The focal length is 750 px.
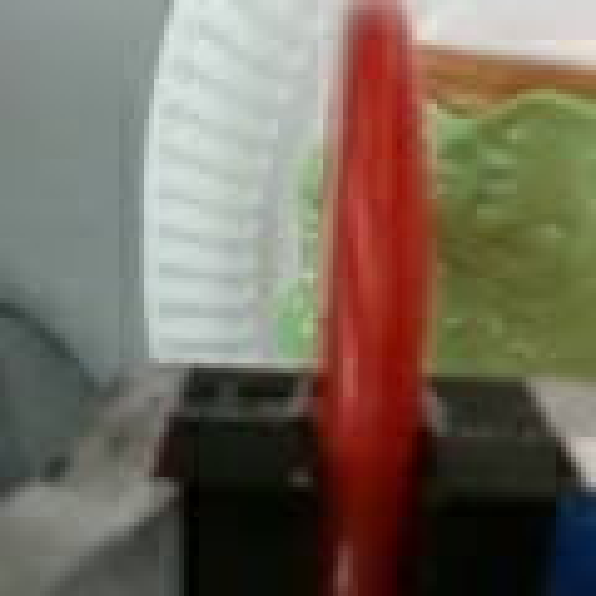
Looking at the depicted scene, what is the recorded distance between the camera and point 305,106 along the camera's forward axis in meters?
0.145

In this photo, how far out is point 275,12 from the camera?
0.139 meters

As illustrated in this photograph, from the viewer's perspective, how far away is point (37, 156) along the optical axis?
0.800 ft

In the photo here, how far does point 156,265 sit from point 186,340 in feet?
0.061

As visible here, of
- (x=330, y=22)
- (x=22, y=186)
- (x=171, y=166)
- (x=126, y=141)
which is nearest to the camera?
(x=330, y=22)

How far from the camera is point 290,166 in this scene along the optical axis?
152mm

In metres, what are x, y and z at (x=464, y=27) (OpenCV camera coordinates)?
(0.023, -0.047, 0.121)

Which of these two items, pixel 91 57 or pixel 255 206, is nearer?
pixel 255 206

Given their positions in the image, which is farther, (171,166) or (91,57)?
(91,57)

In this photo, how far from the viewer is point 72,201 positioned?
23.4cm

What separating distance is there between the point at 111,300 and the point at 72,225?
2.8 centimetres

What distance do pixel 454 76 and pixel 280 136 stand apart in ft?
0.156

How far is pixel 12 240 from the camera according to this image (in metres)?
0.267

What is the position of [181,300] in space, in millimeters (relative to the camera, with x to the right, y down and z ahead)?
(-32, -5, 172)

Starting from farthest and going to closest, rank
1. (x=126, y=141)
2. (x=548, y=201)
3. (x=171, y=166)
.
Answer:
1. (x=126, y=141)
2. (x=171, y=166)
3. (x=548, y=201)

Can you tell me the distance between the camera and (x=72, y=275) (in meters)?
0.243

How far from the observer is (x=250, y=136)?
0.152 metres

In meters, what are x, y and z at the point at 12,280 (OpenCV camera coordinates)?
(-0.111, -0.015, 0.273)

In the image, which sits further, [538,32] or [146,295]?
[146,295]

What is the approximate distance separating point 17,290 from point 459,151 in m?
0.207

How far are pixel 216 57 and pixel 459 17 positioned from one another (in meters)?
0.050

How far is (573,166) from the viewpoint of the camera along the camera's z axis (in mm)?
98
